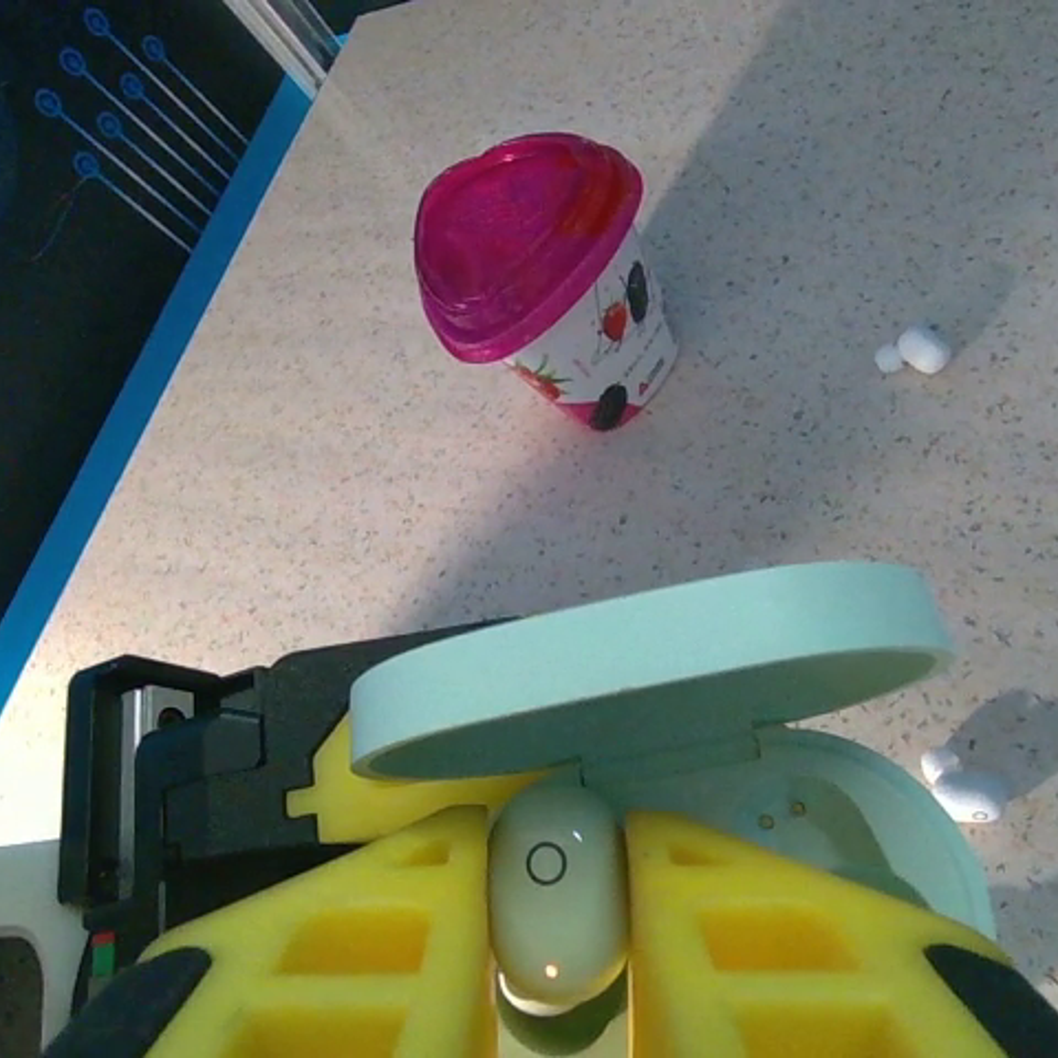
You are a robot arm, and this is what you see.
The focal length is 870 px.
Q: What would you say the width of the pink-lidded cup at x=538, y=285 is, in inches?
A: About 3.6 in
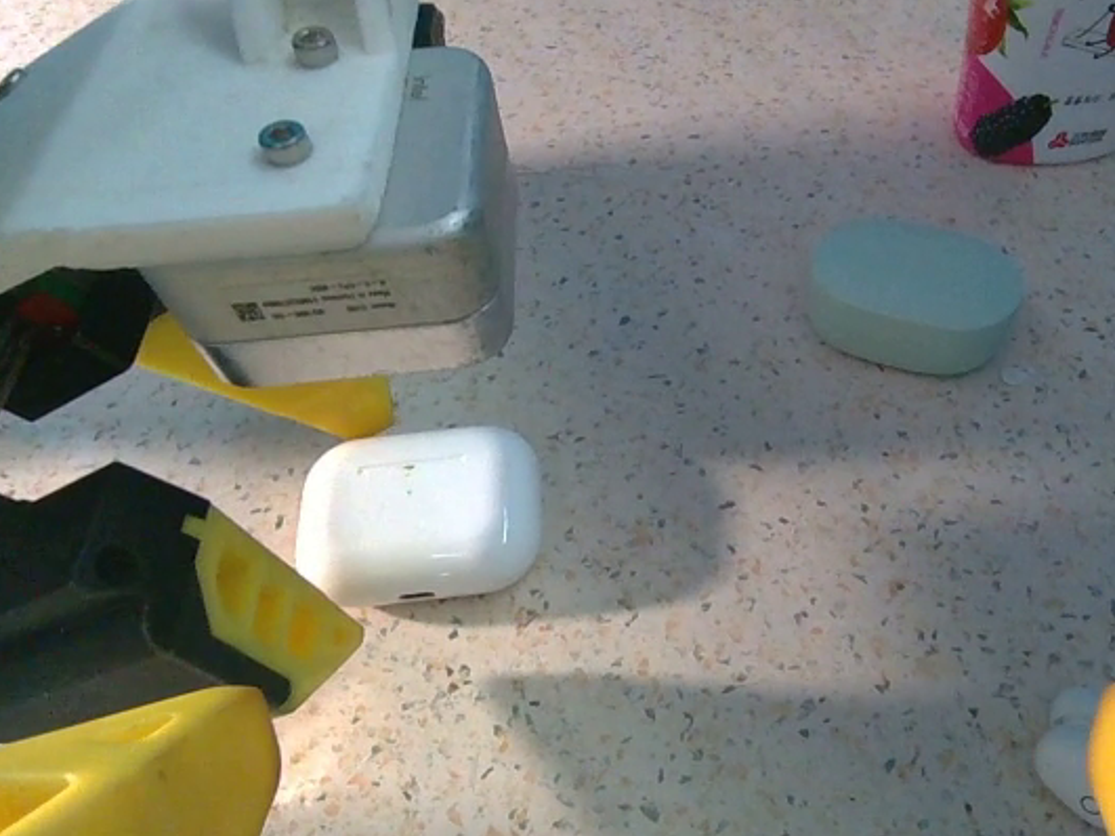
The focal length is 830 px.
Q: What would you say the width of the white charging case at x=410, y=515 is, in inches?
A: About 1.6 in
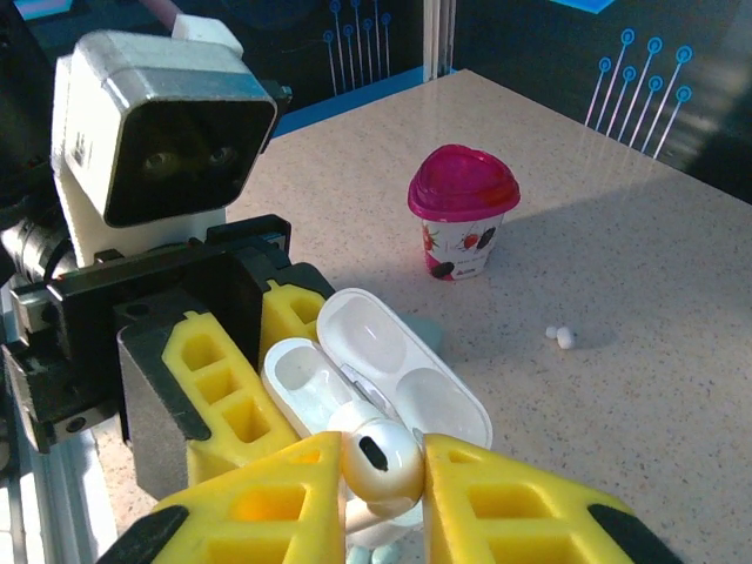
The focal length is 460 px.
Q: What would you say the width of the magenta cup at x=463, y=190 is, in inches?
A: About 3.7 in
